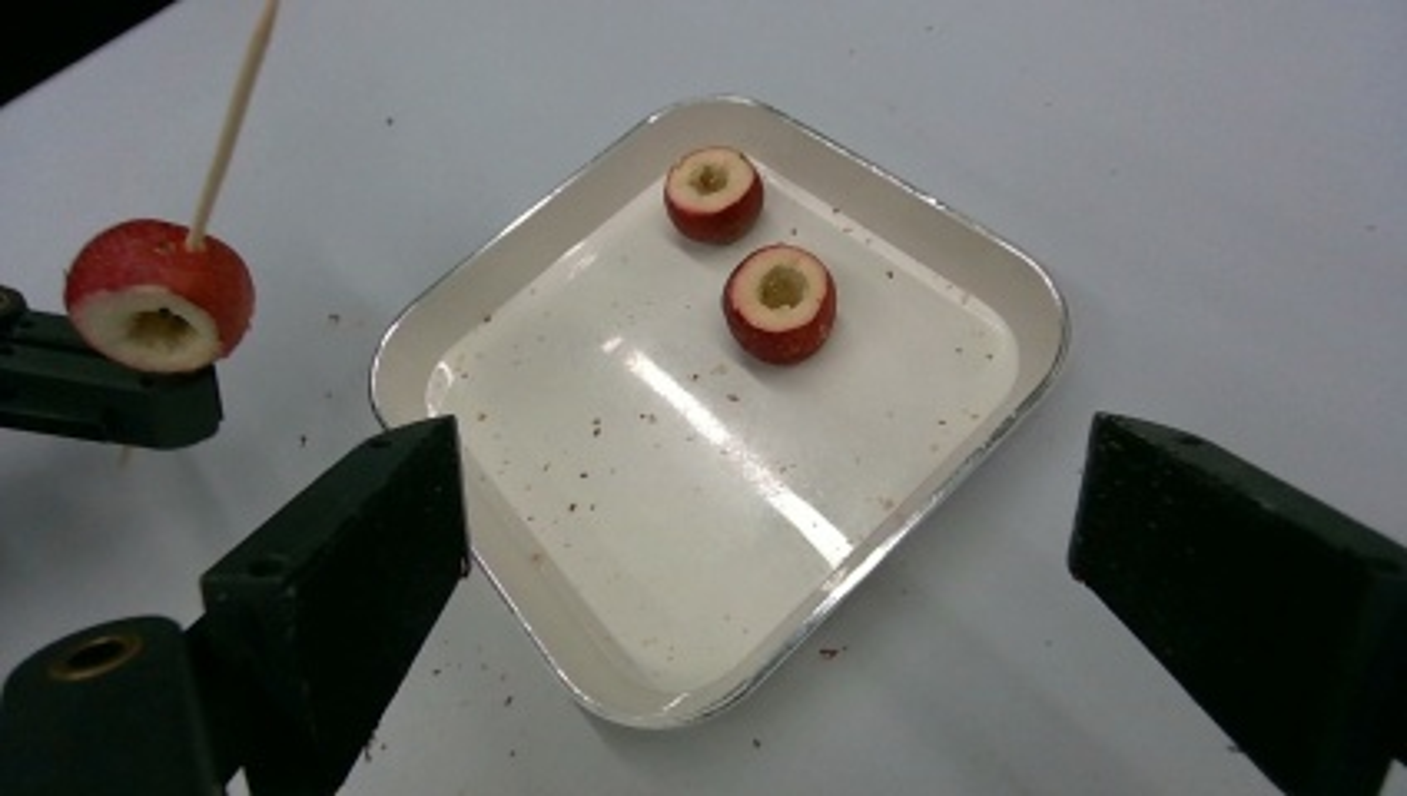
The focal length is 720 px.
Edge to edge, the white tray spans 0.151 m.
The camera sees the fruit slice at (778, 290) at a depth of 0.197 m.
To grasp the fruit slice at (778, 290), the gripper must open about 0.028 m.
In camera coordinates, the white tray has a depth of 0.186 m.
